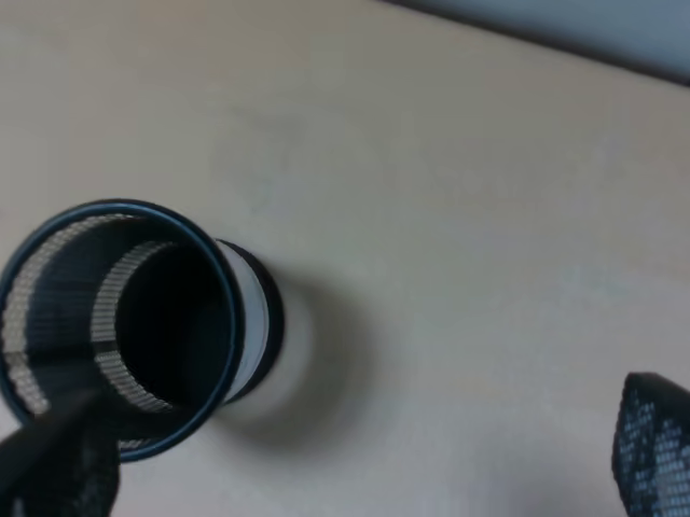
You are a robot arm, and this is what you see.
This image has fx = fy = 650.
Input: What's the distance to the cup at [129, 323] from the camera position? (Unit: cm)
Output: 30.4cm.
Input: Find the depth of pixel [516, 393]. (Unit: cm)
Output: 30.0cm.
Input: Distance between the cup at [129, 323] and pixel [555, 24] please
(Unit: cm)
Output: 24.2cm.
